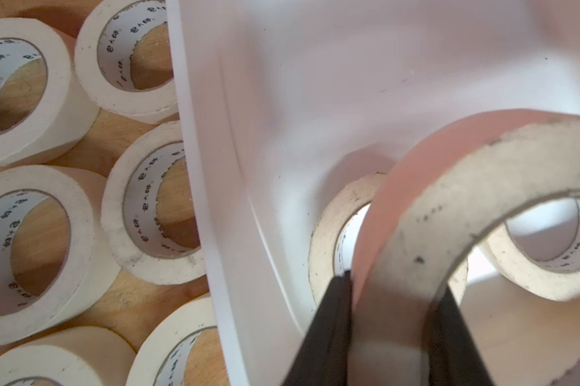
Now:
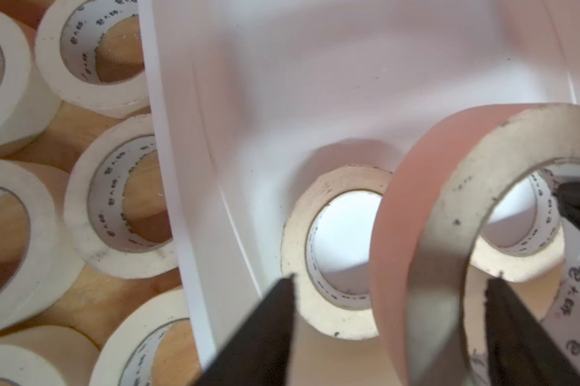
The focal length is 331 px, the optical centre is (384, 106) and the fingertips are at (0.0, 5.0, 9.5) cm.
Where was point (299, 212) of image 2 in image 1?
[327, 221]
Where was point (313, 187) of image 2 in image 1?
[341, 195]
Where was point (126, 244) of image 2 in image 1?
[159, 249]
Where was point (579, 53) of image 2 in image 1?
out of view
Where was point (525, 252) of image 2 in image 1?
[568, 268]
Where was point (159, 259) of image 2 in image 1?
[189, 265]
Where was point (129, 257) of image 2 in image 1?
[161, 262]
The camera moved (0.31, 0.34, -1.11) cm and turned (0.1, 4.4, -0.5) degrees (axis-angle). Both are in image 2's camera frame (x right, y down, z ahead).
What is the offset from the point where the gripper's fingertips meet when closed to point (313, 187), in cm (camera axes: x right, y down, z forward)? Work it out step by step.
In image 1: (341, 195)
Lens distortion: small
Without the rotation = (341, 195) rotated by (-0.1, -4.4, 0.5) degrees = (314, 196)
Shift in y = 196 − 187 = 9 px, too small to triangulate
Estimated depth ≈ 25.6 cm
Right of the camera ≈ -5.4 cm
Down from the camera ≈ 5.9 cm
From the fingertips = (right, down, depth) − fingertips = (-5.4, 5.9, 25.6) − (0.0, 5.0, 9.5) = (-5.4, 0.9, 16.1) cm
Is that point where the fingertips would close? no
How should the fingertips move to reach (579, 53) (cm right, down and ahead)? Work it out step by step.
In image 1: out of view, so can't triangulate
Estimated depth ≈ 28.5 cm
Right of the camera ≈ 16.8 cm
Down from the camera ≈ -4.3 cm
From the fingertips = (right, down, depth) − fingertips = (16.8, -4.3, 28.5) − (0.0, 5.0, 9.5) = (16.8, -9.3, 19.0) cm
Is that point where the fingertips would close? no
